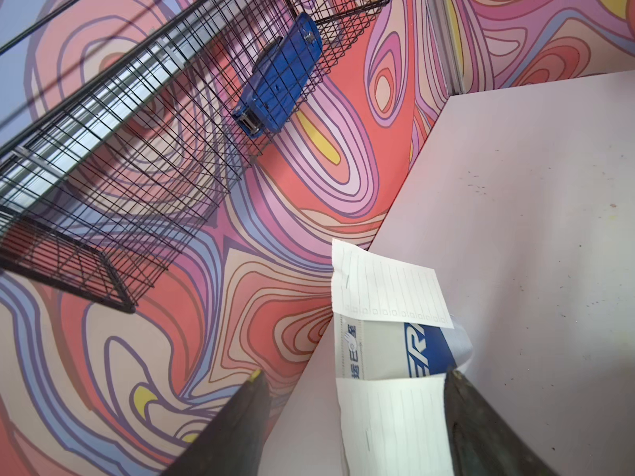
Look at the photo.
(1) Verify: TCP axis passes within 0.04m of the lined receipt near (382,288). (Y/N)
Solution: N.
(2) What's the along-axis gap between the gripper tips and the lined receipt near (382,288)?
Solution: Roughly 0.152m.
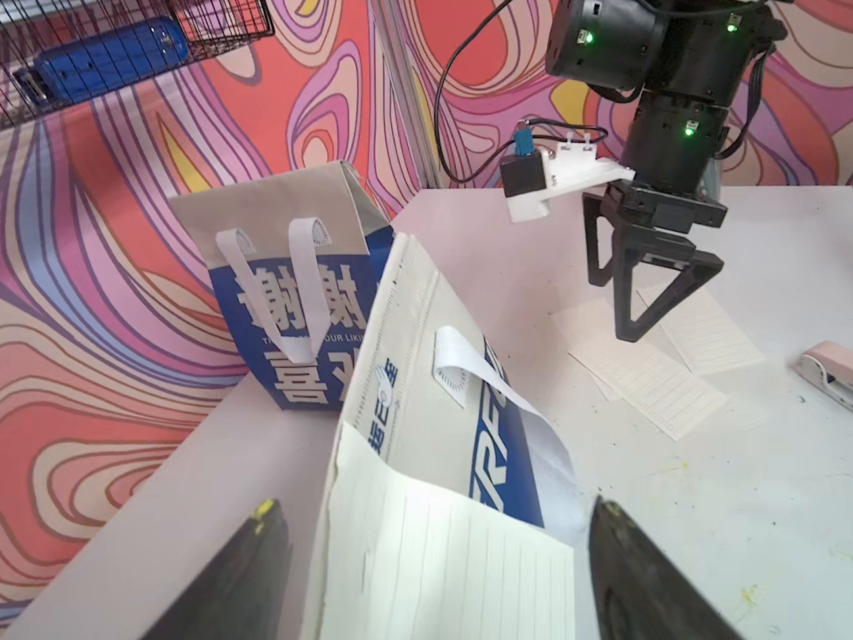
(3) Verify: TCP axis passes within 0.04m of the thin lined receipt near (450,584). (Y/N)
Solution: N.
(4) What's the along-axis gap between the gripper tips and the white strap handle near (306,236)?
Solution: Roughly 0.291m.
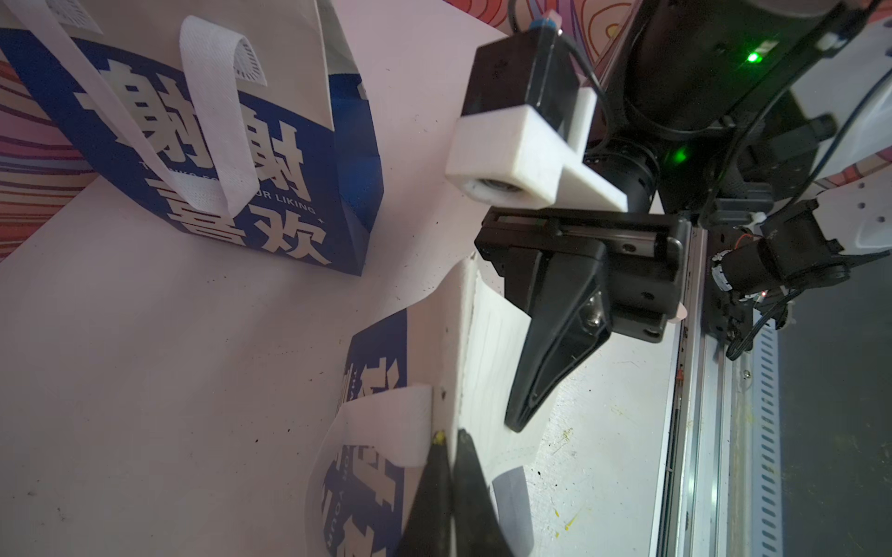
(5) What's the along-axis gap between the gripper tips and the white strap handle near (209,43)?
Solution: Roughly 0.116m.
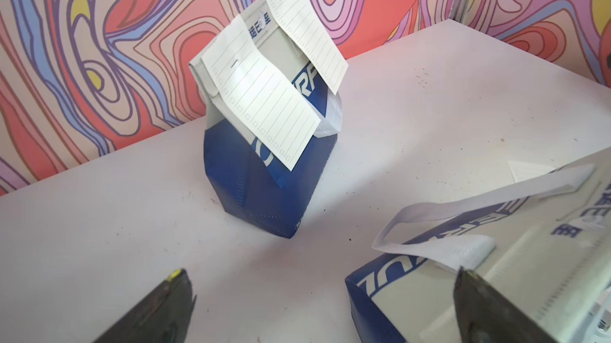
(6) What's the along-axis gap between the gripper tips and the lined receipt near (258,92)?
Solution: Roughly 0.189m.
